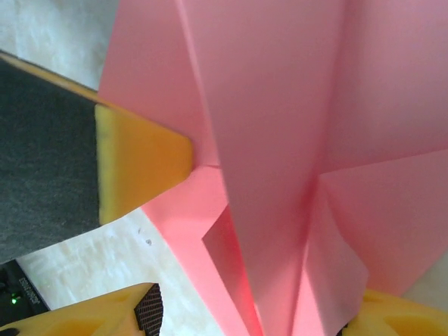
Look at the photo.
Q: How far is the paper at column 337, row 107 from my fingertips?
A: 2.6 in
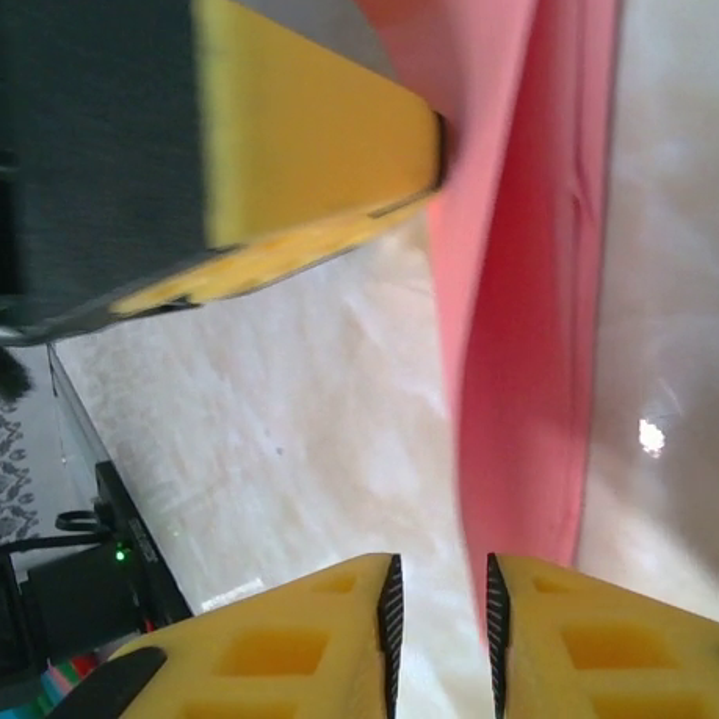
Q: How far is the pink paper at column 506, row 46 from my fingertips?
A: 3.5 in
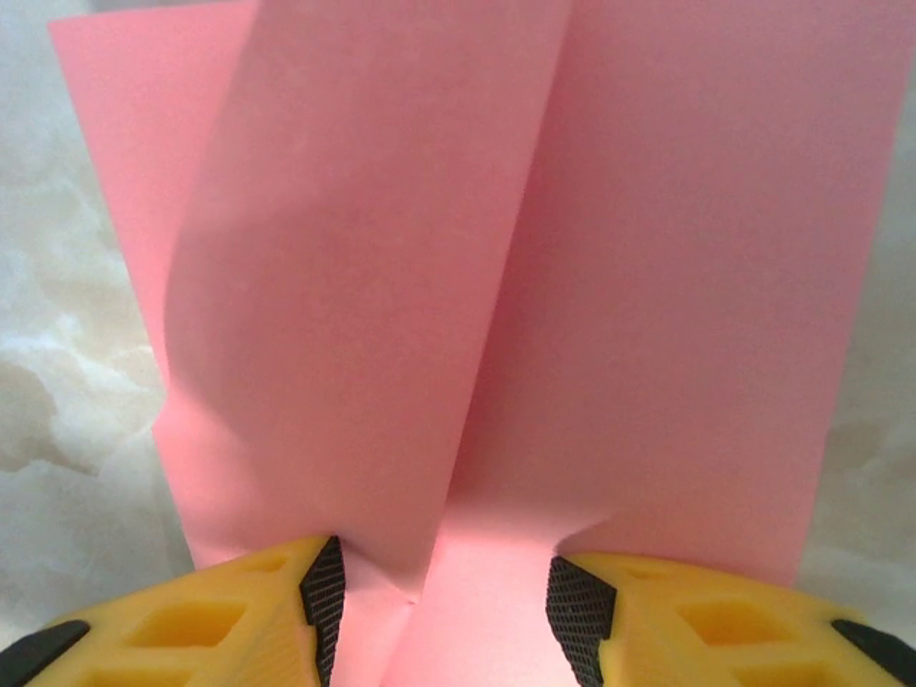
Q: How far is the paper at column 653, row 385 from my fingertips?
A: 1.8 in
